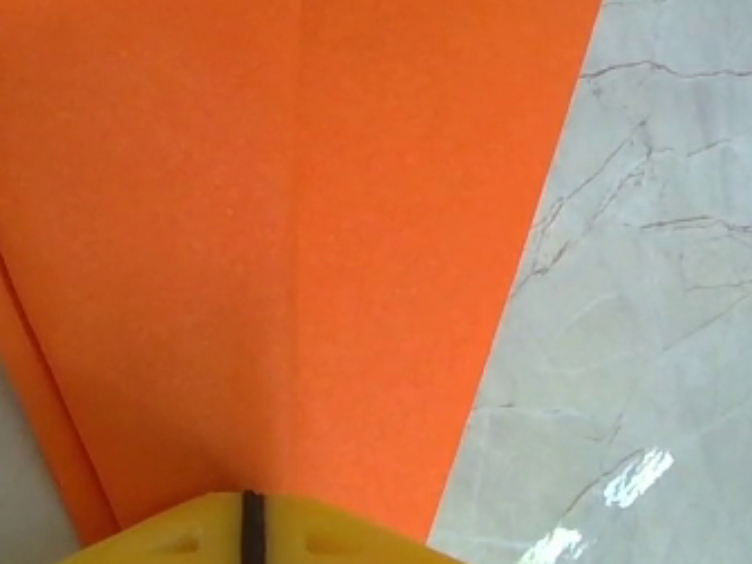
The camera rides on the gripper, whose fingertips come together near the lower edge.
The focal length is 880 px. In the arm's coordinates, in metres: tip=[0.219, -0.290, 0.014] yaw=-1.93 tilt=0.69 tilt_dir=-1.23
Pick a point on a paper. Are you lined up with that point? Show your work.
Paper: pixel (218, 57)
Going straight down, the gripper lands at: (237, 537)
Gap right in the image ≈ -0.004 m
Gap up in the image ≈ 0.052 m
Image right, in the arm's axes = (cos(yaw), sin(yaw)) = (cos(-1.93), sin(-1.93)) = (-0.352, -0.936)
Image up, in the arm's axes = (-sin(yaw), cos(yaw)) = (0.936, -0.352)
Move = gap right * image right + gap up * image up = -0.004 * (-0.352, -0.936) + 0.052 * (0.936, -0.352) = (0.050, -0.015) m
New position = tip + move = (0.219, -0.290) + (0.050, -0.015) = (0.269, -0.305) m
Length of the move = sqrt(0.050^2 + (-0.015)^2) = 0.052 m
Lined up (within 0.02 m)? 0.052 >= 0.02, so no
